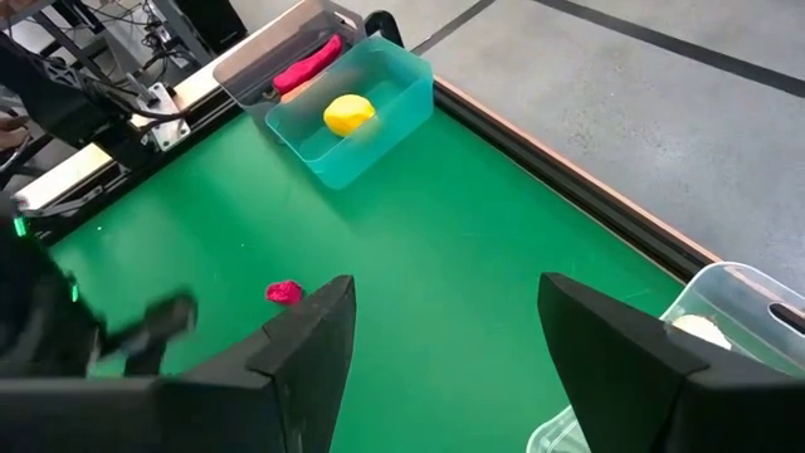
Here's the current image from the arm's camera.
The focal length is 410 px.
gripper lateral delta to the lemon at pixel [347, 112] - left 7.6 cm
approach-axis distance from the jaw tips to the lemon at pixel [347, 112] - 43.3 cm
